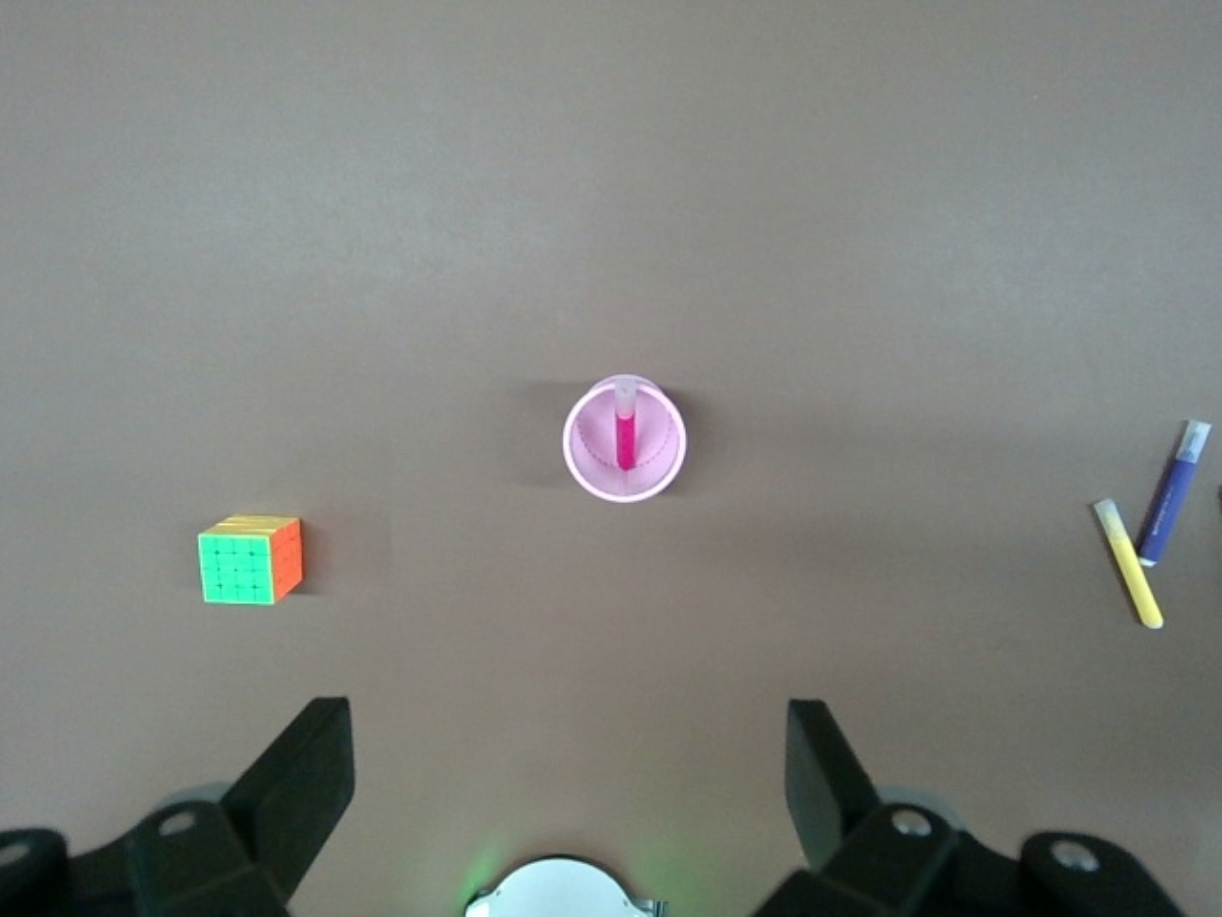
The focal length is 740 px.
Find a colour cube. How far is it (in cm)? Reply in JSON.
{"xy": [249, 553], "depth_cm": 60.7}
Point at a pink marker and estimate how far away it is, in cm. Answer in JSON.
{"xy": [625, 386], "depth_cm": 54.3}
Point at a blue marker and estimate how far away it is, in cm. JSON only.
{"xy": [1180, 472], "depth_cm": 63.3}
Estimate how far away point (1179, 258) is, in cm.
60.6
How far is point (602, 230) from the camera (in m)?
0.61
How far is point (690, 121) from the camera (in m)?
0.59
